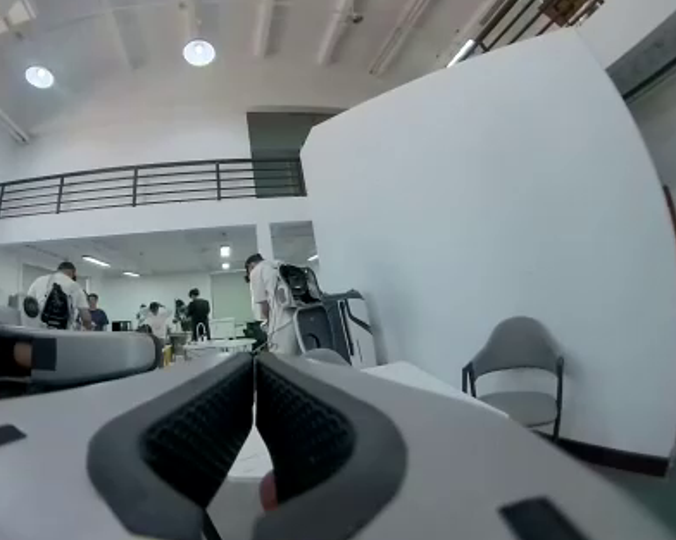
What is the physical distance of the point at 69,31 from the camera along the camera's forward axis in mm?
1599

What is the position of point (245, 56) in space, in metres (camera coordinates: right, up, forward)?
(-1.590, 4.266, 3.877)

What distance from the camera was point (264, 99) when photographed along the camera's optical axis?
165.93 inches

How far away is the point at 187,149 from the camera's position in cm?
366.5

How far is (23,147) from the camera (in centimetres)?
222.3

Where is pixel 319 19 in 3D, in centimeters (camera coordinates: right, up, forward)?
(-0.5, 458.5, 357.5)

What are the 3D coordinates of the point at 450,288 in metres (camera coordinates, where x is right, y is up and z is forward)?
(0.810, -0.145, 1.912)

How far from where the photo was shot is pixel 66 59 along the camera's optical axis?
1.983 meters

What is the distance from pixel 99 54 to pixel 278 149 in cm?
404.1

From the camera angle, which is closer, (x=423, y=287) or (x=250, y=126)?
(x=423, y=287)

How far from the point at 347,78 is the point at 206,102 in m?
3.165

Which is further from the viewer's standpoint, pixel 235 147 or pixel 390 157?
pixel 235 147

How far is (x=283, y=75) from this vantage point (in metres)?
4.357

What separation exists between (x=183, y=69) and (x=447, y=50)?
5783mm

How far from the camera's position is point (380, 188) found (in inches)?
97.44

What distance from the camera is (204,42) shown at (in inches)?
100.55

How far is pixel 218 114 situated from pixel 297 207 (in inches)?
94.30

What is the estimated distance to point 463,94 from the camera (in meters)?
1.466

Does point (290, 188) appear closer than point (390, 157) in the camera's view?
No

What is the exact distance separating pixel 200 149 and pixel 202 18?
7.962 ft

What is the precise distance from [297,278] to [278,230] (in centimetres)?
278.5
